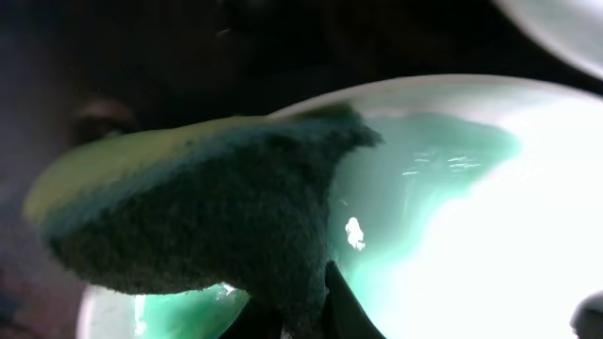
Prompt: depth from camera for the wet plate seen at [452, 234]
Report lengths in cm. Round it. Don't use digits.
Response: ten centimetres

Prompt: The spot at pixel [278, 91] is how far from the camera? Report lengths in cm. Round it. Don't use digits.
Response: seven centimetres

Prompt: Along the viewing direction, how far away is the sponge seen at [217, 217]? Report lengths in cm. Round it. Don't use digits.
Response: eight centimetres

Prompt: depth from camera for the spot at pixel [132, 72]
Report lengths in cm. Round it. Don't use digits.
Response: seven centimetres

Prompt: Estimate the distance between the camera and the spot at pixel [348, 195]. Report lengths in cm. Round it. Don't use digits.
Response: nine centimetres

